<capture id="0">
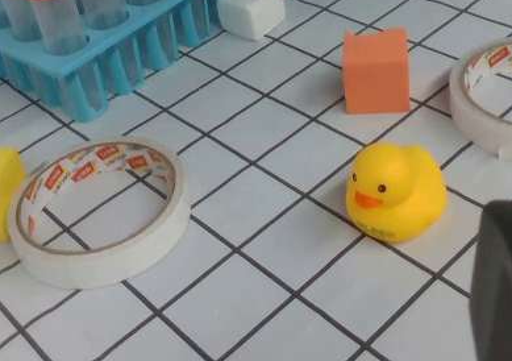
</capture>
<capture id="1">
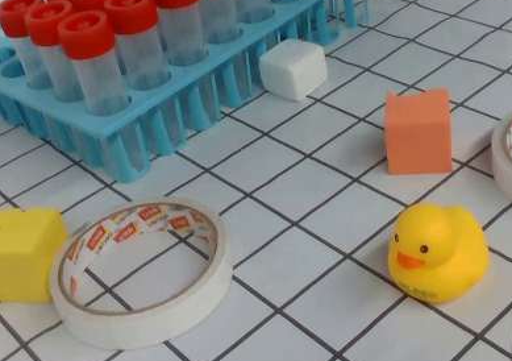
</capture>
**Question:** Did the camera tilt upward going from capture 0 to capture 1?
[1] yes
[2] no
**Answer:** 1

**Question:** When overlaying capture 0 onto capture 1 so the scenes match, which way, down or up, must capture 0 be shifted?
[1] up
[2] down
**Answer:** 2

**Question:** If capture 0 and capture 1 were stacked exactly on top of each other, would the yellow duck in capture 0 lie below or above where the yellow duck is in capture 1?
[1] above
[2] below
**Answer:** 1

